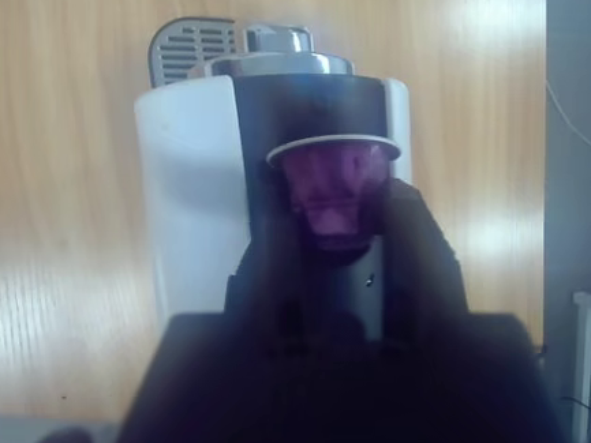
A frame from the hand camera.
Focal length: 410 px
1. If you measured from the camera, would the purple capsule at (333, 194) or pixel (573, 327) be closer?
purple capsule at (333, 194)
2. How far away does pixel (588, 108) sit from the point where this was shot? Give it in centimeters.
144.0
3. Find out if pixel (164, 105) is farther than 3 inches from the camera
yes
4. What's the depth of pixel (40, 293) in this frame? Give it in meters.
0.302
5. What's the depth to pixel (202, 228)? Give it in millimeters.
124
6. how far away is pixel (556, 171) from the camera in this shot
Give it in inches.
56.0
